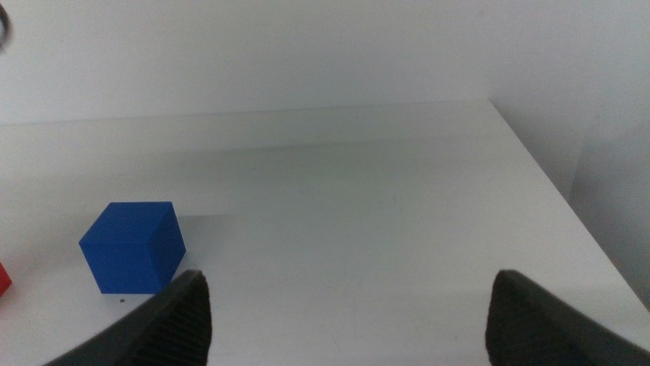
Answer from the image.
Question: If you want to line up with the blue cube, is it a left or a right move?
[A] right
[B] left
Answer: [B]

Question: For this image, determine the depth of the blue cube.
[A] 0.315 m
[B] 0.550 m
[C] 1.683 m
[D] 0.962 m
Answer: [A]

